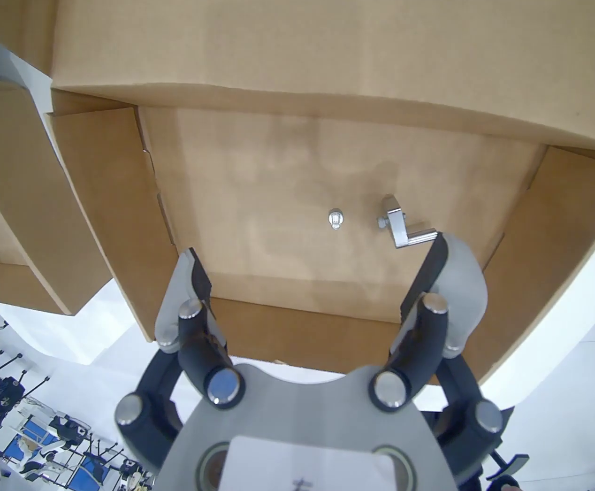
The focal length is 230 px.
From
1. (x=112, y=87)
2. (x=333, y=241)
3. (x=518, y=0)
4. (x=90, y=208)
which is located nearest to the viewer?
(x=518, y=0)

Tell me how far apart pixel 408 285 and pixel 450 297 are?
15.3 cm

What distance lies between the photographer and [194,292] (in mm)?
97

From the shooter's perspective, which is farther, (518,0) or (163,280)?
(163,280)

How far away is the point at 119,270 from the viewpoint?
0.17 m

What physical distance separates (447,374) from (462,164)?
0.492 ft

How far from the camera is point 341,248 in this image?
0.689 ft

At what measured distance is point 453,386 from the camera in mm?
76

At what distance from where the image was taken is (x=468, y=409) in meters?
0.07

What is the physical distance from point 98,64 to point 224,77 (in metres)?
0.07

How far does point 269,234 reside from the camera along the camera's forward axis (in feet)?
0.69

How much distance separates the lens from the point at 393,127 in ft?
0.50

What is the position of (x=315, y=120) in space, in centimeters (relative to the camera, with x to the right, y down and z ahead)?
(1.4, -9.0, 15.6)

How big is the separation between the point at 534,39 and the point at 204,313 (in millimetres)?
176

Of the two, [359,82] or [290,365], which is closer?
[359,82]

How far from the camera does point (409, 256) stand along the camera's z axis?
8.10 inches

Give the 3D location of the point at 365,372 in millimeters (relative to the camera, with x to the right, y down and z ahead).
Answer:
(20, 36, 64)

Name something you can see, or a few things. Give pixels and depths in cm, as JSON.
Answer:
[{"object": "L-shaped metal bracket", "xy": [403, 227], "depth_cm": 16.7}, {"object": "small steel bolt", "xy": [335, 218], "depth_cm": 18.7}]
